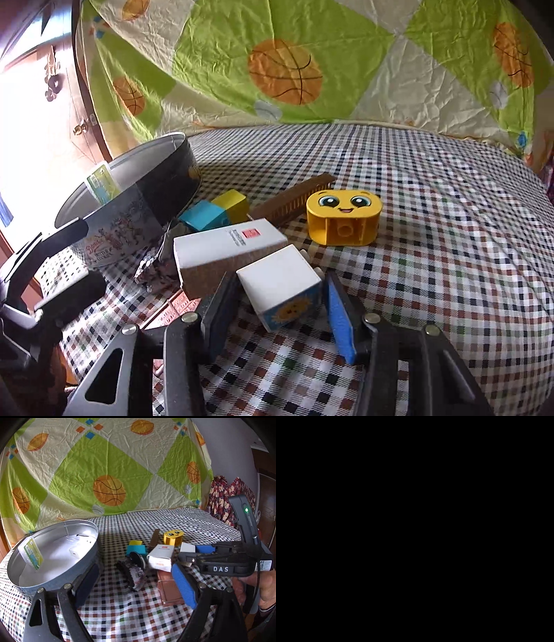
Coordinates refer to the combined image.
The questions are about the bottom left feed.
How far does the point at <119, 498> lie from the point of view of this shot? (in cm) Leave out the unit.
48.8
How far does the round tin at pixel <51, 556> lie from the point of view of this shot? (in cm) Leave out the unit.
22.3
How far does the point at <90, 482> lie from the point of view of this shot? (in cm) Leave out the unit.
40.2
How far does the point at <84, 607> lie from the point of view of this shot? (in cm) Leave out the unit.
12.4
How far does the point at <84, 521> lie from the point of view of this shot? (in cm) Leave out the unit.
27.3
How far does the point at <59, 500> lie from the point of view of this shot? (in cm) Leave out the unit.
39.7
